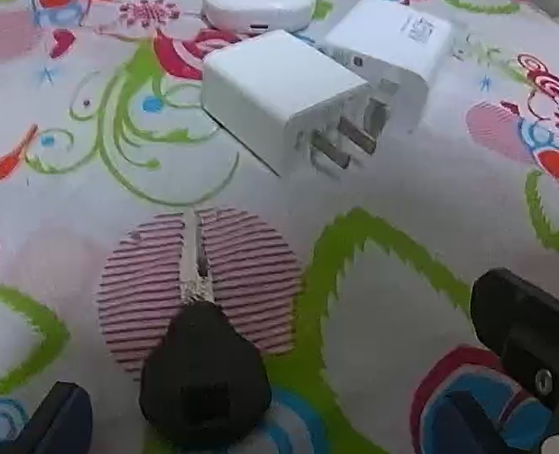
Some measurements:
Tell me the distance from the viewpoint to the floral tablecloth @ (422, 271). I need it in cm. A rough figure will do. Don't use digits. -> Fifteen centimetres
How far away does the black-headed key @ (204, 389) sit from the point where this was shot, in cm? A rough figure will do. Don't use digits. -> Twelve centimetres
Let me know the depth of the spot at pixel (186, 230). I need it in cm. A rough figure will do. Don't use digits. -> Fifteen centimetres
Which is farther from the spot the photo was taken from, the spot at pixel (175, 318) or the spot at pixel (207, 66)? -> The spot at pixel (207, 66)
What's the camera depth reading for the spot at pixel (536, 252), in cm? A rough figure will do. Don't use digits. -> Sixteen centimetres
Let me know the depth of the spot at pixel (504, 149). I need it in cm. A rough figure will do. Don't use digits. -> Nineteen centimetres
